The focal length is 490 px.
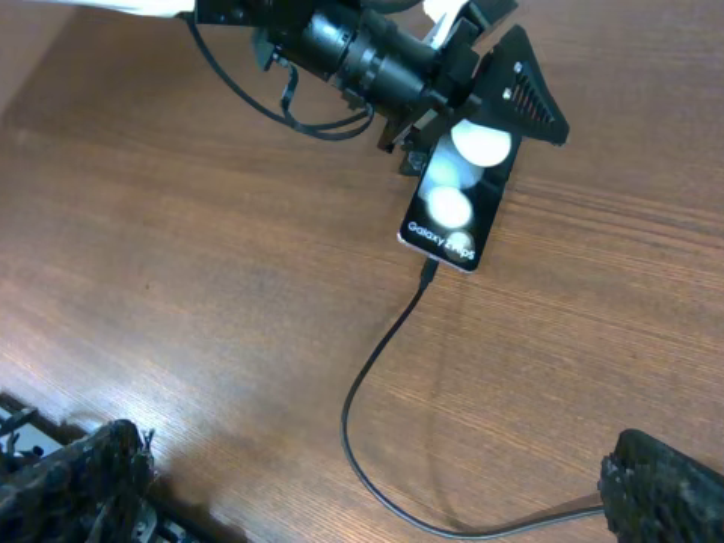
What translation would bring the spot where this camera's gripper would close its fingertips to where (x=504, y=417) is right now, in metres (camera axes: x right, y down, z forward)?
(0.098, 0.069, 0.248)

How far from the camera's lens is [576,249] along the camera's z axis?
1.219 feet

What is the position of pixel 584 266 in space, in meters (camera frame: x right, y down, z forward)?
(0.169, -0.004, 0.365)

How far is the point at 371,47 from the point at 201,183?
1.031 feet

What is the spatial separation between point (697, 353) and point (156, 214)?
0.535 metres

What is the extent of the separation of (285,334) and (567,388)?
23.6 centimetres

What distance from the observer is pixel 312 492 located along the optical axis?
0.372 meters

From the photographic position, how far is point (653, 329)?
1.081 ft

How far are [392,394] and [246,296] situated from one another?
0.177 meters

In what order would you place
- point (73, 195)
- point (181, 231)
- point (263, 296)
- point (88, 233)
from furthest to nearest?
point (73, 195)
point (88, 233)
point (181, 231)
point (263, 296)

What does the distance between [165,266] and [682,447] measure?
0.484 m

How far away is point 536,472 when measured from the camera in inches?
12.67

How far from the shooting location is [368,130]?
50.1cm

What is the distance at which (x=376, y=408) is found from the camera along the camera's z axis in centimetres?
38.0

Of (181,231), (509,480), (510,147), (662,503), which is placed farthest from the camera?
(181,231)

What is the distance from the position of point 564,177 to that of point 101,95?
2.147ft

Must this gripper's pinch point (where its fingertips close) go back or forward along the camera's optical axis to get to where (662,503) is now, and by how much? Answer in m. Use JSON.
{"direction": "back", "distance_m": 0.019}

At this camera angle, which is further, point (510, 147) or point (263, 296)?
point (263, 296)

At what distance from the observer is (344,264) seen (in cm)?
44.4

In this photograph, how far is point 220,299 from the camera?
48.2 cm

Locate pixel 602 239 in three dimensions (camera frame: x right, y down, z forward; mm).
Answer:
(185, -25, 367)

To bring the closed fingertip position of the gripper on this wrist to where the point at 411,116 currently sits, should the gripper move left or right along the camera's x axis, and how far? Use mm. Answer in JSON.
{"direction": "right", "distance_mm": 30}

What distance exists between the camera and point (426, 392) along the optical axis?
370mm

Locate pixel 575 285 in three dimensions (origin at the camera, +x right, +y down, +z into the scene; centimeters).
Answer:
(16.0, 1.1, 36.1)

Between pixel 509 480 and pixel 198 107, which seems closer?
pixel 509 480

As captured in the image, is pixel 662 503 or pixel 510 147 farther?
pixel 510 147

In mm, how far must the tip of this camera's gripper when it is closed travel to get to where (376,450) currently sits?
290
